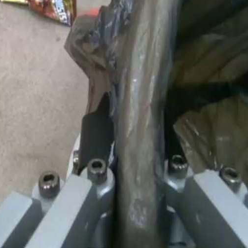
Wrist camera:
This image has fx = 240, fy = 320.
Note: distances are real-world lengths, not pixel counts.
direct distance the spot at column 15, row 145–the spot at column 43, row 23: 0.215 m
depth gap the spot at column 43, row 23 vs the spot at column 18, row 79: 0.065 m
depth of the spot at column 51, row 48: 0.473 m
spatial distance the spot at column 18, row 79 to the spot at column 48, row 2: 0.140 m
which nearer the spot at column 48, row 2 vs the spot at column 15, row 145: The spot at column 15, row 145
the spot at column 66, row 145 camera depth: 0.424 m
viewer distance to the spot at column 33, row 38: 0.462 m
